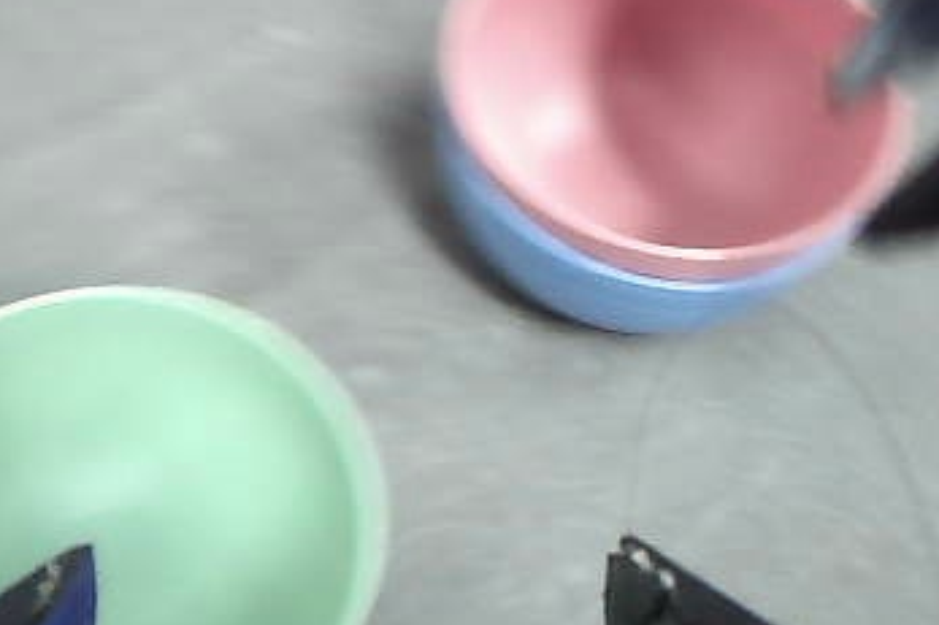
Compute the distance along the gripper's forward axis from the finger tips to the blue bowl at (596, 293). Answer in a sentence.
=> The along-axis distance from the fingertips to the blue bowl at (596, 293) works out to 27.3 cm.
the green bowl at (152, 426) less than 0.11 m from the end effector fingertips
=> No
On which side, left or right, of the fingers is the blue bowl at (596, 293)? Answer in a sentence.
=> With respect to the fingers, the blue bowl at (596, 293) is located on the right.
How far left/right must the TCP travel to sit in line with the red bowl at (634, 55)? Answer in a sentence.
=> Laterally, the red bowl at (634, 55) lies away from the gripper tips by 11.1 cm right.
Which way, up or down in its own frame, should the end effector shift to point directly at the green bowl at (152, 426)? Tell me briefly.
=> The gripper should go down.
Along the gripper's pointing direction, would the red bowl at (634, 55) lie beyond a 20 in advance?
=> No
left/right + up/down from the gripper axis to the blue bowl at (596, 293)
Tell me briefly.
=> It's 8.0 cm right and 5.9 cm down.
